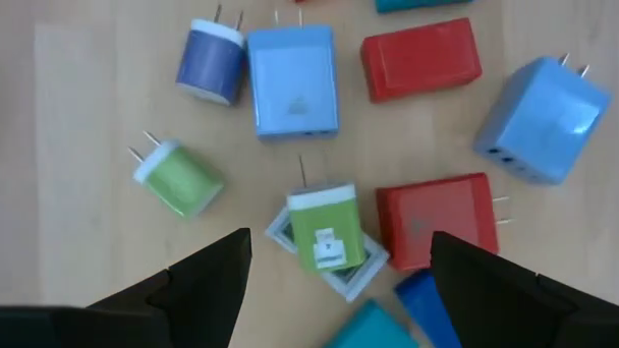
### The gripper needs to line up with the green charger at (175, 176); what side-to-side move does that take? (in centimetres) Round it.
Just about 8 cm to the left.

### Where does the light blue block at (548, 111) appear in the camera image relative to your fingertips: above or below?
The light blue block at (548, 111) appears above the fingertips in the camera image.

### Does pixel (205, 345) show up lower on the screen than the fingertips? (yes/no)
Yes.

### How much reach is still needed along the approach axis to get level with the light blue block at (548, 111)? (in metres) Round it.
About 0.09 m, forward only.

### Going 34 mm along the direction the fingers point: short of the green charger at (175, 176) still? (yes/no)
yes

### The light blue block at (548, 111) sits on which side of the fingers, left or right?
Right, I think.

